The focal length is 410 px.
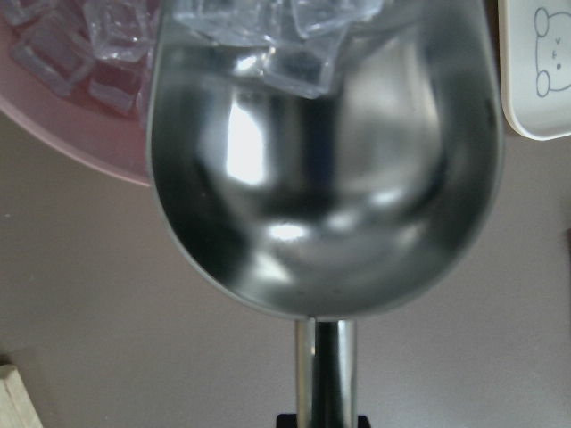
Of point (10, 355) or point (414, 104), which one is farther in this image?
point (10, 355)

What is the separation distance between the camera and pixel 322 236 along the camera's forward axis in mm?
122

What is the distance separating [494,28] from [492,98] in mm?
195

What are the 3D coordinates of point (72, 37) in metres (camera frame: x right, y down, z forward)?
(-0.085, -0.070, 0.164)

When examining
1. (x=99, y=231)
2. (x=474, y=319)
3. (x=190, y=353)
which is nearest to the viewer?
(x=99, y=231)

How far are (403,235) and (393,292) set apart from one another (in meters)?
0.02

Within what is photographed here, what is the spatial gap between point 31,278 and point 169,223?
166 millimetres

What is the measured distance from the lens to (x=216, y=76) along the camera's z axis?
125 millimetres

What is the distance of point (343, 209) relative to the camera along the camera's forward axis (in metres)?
0.12

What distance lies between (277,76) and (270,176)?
3.2 centimetres

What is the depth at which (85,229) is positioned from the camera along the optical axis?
0.23 metres

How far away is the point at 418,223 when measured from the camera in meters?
0.12

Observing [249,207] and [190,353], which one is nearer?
[249,207]

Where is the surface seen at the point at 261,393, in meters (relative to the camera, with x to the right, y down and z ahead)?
(-0.017, 0.126, 0.286)

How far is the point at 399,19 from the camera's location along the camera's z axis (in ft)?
0.41

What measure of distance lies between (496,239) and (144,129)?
263mm

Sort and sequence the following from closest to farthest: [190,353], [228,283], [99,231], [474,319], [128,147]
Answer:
[228,283] < [128,147] < [99,231] < [190,353] < [474,319]

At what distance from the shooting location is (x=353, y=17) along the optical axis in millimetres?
126

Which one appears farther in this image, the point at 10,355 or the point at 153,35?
the point at 10,355

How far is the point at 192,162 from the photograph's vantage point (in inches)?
4.78

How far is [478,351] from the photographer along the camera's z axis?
1.086ft

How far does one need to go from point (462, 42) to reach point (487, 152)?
3.7 cm

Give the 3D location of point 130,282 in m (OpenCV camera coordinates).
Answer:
(-0.093, 0.042, 0.247)
